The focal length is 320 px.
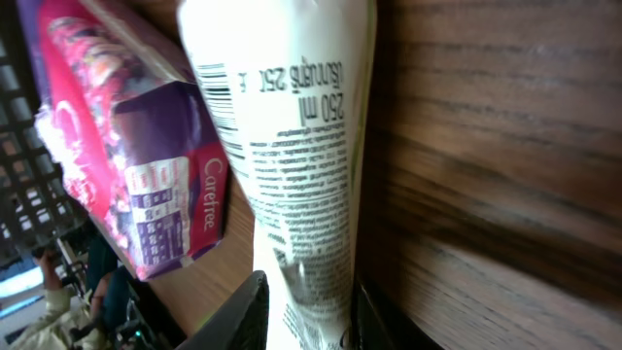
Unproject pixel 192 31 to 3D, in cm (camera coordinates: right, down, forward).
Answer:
(-2.6, -3.2, 7.1)

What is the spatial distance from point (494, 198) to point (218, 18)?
8.0 centimetres

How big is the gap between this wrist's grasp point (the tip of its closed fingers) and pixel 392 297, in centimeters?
4.4

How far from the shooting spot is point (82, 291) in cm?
208.4

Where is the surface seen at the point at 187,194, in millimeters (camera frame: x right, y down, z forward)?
(-59, 11, 155)

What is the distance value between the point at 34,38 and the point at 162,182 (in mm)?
95

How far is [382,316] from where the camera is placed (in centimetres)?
6.5

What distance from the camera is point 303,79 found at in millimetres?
66

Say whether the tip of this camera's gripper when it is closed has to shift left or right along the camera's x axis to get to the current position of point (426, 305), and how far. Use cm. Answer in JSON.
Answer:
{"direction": "right", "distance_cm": 4.2}

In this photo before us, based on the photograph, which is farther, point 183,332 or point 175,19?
point 183,332

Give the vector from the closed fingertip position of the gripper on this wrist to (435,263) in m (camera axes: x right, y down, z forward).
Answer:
(0.042, -0.005, 0.007)

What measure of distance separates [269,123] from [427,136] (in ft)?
0.153

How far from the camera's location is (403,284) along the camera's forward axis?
114mm

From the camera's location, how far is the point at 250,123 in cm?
7.2

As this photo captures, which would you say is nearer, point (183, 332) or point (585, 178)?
point (585, 178)

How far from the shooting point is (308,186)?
0.074 m

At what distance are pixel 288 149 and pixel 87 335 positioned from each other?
187.5cm

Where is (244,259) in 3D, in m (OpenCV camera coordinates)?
(-0.041, 0.055, 0.202)

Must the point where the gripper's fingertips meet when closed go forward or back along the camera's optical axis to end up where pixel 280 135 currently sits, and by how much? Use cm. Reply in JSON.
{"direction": "back", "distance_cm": 2.5}

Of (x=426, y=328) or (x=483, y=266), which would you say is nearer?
(x=483, y=266)

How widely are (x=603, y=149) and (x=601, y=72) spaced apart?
15mm

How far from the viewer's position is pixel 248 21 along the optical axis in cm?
6.3

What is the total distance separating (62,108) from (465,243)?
0.552 feet

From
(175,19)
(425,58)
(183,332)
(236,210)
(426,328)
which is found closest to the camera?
(425,58)

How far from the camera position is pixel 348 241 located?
0.276 ft

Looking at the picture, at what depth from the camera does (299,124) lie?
0.227ft

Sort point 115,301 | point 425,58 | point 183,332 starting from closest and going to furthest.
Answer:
point 425,58
point 183,332
point 115,301
